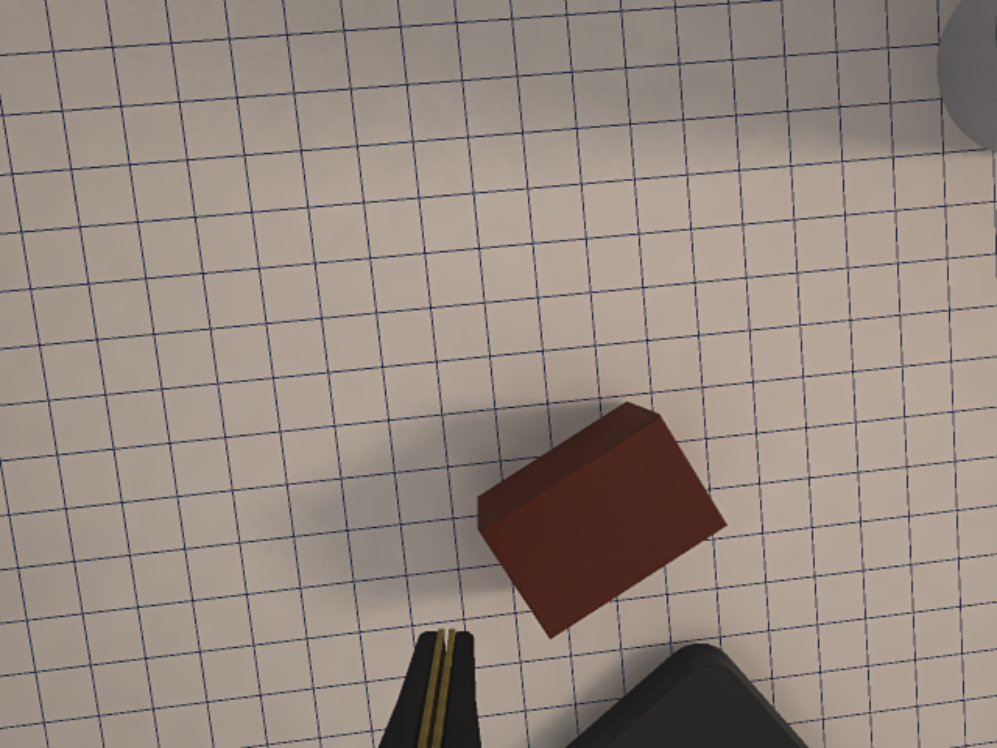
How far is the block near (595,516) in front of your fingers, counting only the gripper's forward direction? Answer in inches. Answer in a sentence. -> The block near (595,516) lies ahead of the gripper tips, along the gripper axis, by 1.1in.
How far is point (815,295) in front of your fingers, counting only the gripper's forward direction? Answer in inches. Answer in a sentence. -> Point (815,295) lies ahead of the gripper tips, along the gripper axis, by 2.6in.
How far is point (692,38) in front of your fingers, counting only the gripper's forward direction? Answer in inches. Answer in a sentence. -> Point (692,38) lies ahead of the gripper tips, along the gripper axis, by 2.9in.
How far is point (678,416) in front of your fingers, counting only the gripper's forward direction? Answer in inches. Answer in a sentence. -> Point (678,416) lies ahead of the gripper tips, along the gripper axis, by 2.3in.
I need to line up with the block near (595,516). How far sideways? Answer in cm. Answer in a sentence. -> The lateral offset of the block near (595,516) from the gripper fingertips is 2.9cm right.
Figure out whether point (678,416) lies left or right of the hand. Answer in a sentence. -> The lateral correction needed for point (678,416) is to the right.
